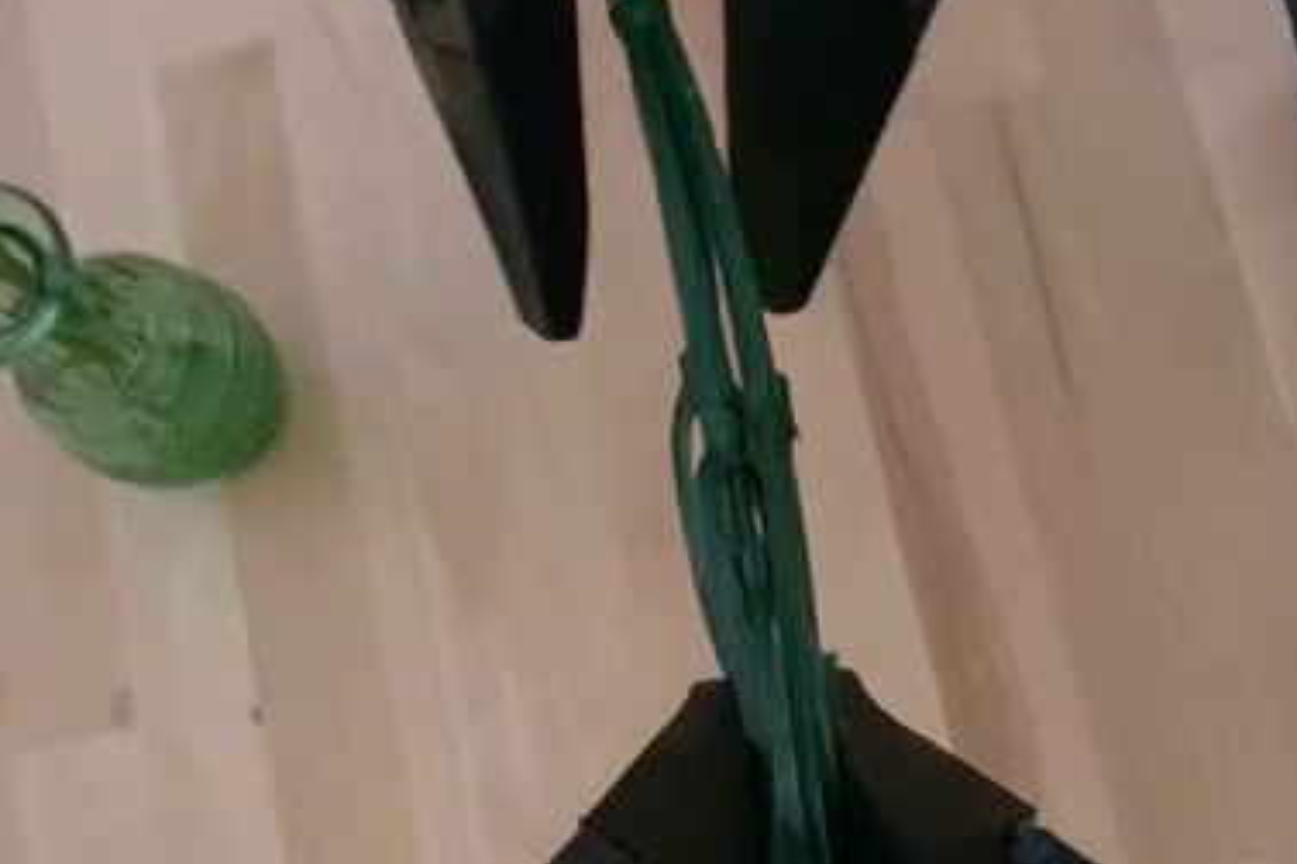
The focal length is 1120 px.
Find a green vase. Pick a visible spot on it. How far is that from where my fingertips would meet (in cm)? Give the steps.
Where the fingertips would meet: at (773, 753), depth ≈ 11.0 cm
Green vase: at (129, 342), depth ≈ 32.6 cm
Forward = object depth - fingertip depth = 32.6 - 11.0 = 21.6 cm
Right of the fingertips ≈ -16.9 cm
Down from the fingertips ≈ -8.2 cm
Straight-line distance = √(forward² + right² + down²) = √(21.6² + (-16.9)² + (-8.2)²) = 28.6 cm
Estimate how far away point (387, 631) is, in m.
0.402
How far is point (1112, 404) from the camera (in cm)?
39.5
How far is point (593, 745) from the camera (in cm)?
39.2
